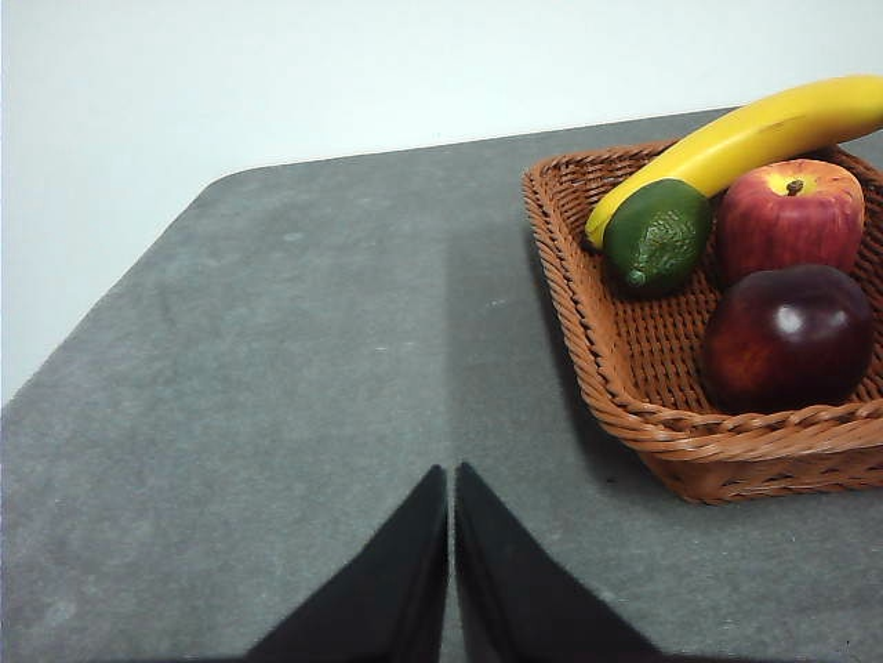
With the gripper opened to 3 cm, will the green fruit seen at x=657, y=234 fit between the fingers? nope
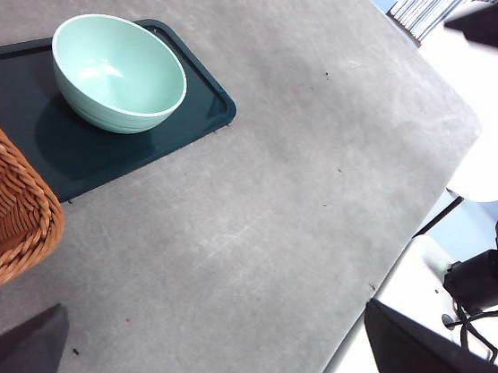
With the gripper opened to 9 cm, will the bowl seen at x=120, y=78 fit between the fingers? nope
